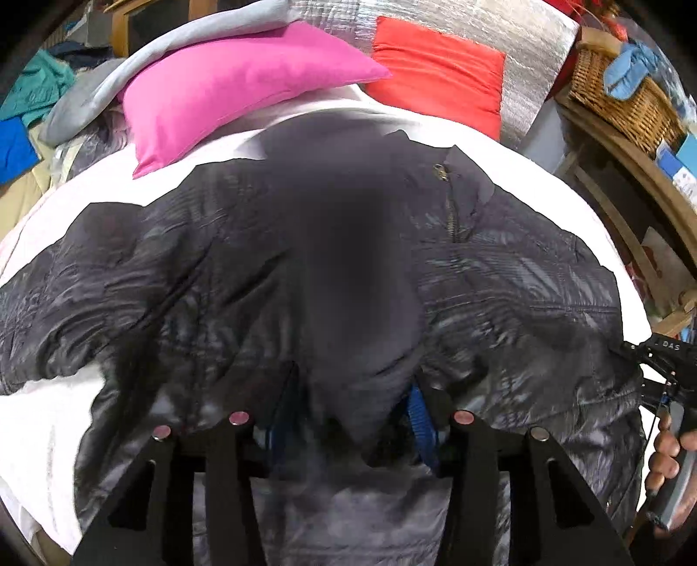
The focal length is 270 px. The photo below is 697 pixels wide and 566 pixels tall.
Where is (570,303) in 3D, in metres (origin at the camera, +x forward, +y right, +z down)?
(0.194, 0.215, 0.004)

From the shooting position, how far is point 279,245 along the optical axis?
0.589 ft

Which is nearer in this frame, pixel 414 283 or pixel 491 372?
pixel 491 372

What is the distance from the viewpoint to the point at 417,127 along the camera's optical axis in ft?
1.316

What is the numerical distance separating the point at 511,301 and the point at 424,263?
3.04 inches

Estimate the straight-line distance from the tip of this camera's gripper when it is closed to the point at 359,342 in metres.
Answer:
0.019

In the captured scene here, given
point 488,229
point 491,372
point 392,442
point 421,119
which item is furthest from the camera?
point 421,119

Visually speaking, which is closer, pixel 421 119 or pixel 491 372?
pixel 491 372

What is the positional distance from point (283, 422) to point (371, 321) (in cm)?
8.3

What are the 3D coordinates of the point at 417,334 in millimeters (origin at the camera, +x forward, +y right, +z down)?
(154, 41, 21)

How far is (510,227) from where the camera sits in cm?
24.0

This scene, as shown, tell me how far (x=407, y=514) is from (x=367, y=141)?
0.349m

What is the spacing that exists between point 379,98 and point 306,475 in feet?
2.292

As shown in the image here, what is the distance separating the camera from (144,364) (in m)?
0.114

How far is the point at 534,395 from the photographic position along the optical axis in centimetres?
14.1

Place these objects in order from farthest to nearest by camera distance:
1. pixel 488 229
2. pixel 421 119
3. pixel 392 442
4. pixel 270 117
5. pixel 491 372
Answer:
pixel 421 119 > pixel 270 117 > pixel 488 229 > pixel 491 372 > pixel 392 442

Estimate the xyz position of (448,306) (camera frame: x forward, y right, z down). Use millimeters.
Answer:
(171, 66, 5)

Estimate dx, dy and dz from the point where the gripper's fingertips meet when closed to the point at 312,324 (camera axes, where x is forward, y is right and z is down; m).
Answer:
(0.021, -0.021, -0.020)

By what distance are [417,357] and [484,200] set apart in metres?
0.214

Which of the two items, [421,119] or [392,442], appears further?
[421,119]

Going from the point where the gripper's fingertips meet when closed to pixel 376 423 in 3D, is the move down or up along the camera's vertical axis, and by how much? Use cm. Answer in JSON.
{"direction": "down", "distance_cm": 2.8}

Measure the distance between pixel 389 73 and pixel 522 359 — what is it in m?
0.443

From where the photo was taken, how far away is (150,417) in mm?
101

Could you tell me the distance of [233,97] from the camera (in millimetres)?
241

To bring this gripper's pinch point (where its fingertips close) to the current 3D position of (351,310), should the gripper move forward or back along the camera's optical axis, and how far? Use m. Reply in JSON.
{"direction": "forward", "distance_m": 0.027}

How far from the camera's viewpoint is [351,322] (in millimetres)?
152

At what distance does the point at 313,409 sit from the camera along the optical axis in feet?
0.417
